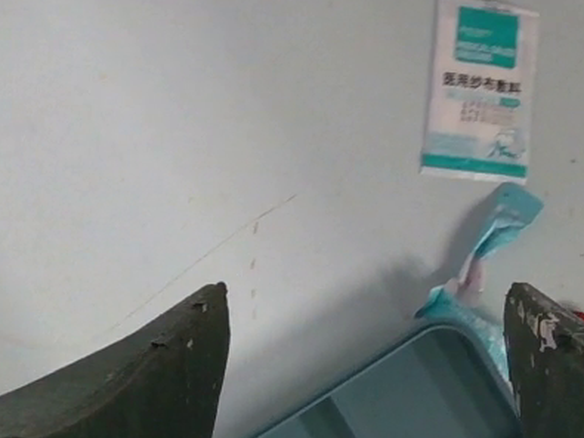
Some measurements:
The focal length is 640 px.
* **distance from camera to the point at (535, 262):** 34 centimeters.
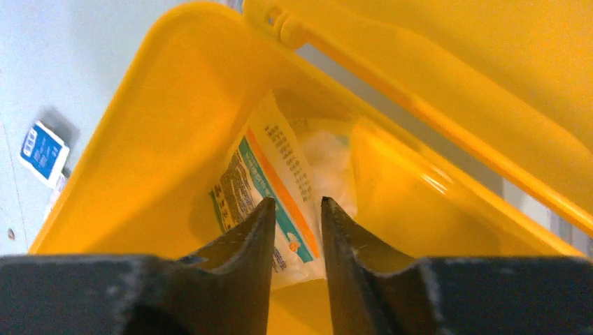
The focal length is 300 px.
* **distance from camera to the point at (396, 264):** 7 centimeters.
